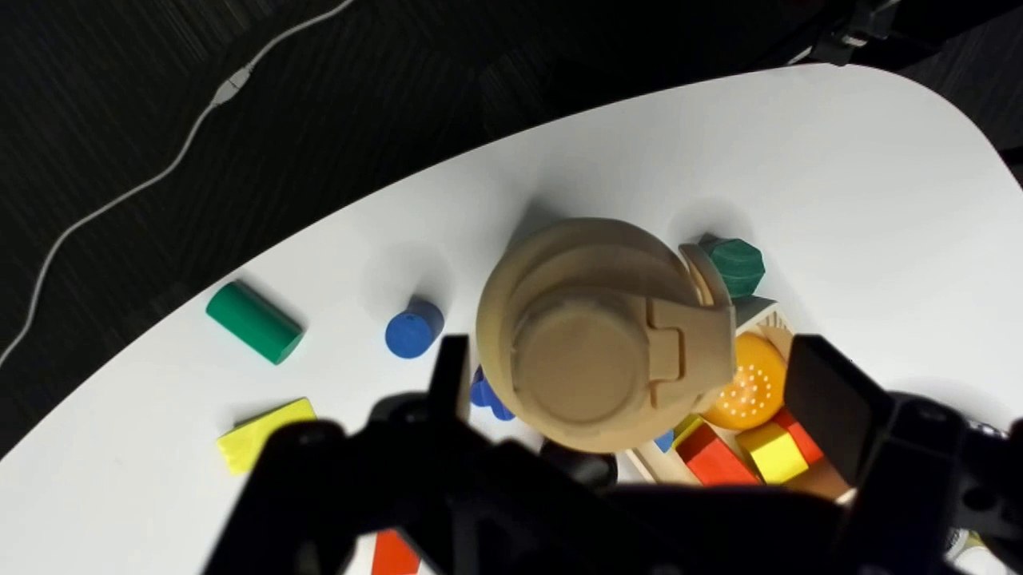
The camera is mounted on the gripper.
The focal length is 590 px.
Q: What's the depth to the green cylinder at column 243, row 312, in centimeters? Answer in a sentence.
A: The estimated depth of the green cylinder at column 243, row 312 from the camera is 40cm.
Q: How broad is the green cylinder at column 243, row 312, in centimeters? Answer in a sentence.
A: A grasp on the green cylinder at column 243, row 312 requires a jaw opening of about 3cm.
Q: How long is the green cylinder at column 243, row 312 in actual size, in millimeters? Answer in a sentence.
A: At full length, the green cylinder at column 243, row 312 measures close to 64mm.
